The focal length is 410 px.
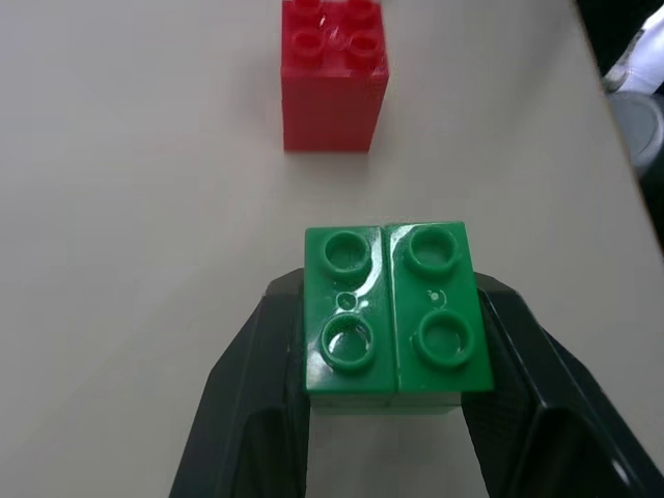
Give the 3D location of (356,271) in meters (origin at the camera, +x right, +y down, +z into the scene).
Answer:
(0.004, 0.004, 0.076)

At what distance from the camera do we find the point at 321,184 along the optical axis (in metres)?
0.133

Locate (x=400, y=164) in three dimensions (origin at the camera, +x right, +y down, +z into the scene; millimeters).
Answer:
(23, -28, 135)

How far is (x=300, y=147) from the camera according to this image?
13.7cm

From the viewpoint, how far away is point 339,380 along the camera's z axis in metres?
0.071

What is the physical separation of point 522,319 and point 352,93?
0.256ft

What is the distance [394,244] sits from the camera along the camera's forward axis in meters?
0.079

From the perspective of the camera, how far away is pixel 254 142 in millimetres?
138

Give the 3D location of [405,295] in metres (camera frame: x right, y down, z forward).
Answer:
(0.013, 0.008, 0.075)

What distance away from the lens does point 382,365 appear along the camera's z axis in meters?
0.071

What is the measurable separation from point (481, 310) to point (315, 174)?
77 mm

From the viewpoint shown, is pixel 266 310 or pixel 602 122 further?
pixel 602 122

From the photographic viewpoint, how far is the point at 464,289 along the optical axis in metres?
0.075

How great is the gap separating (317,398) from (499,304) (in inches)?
1.47

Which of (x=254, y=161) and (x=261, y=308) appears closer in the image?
(x=261, y=308)

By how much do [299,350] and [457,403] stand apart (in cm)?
3.3

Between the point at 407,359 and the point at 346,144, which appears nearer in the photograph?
the point at 407,359

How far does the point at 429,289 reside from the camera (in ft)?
0.246

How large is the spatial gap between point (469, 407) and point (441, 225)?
0.035 meters

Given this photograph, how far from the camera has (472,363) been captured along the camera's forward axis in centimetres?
6.9

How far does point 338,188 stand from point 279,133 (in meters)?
0.029
